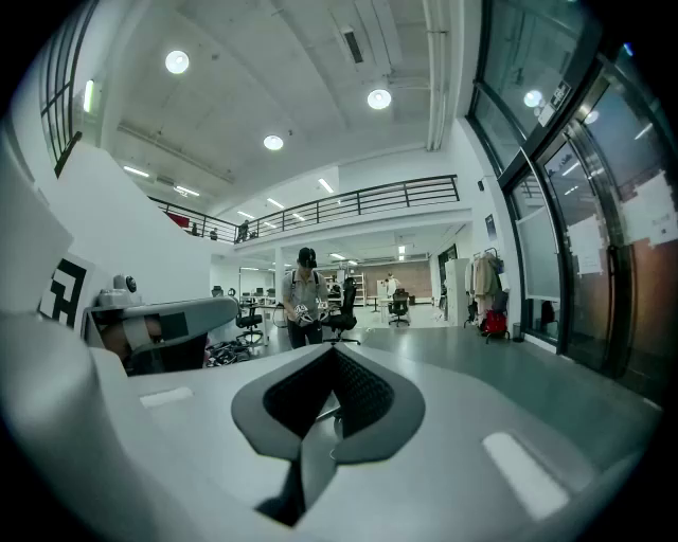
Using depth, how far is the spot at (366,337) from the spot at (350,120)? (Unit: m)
5.71 m

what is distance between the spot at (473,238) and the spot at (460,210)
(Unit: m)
0.72 m

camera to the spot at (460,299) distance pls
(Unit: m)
3.34 m

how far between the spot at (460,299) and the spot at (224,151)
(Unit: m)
8.59 m

